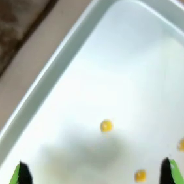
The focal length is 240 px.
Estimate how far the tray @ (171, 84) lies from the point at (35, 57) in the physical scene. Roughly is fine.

16 centimeters

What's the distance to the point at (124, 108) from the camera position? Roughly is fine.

27 centimeters

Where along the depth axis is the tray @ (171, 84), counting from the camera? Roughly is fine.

27 centimeters

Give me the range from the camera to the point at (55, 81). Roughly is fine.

25 centimeters

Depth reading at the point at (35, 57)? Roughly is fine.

26 centimeters

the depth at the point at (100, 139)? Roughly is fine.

26 centimeters

